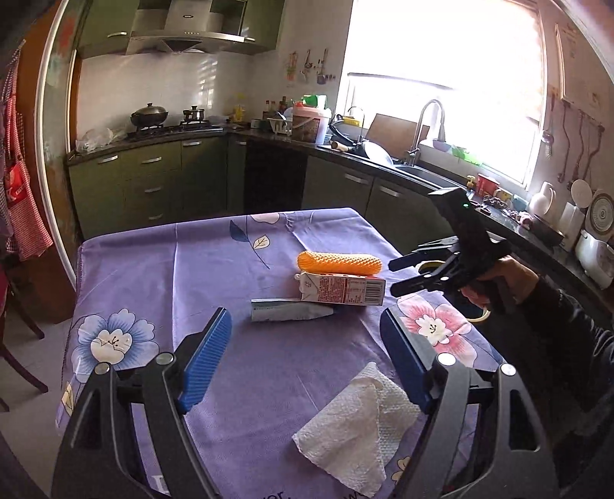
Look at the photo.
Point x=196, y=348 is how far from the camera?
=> I'd say 83 mm.
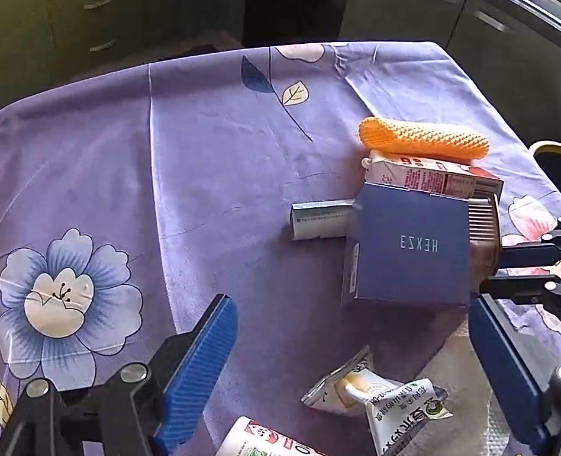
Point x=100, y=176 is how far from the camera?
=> I'd say 311 mm.
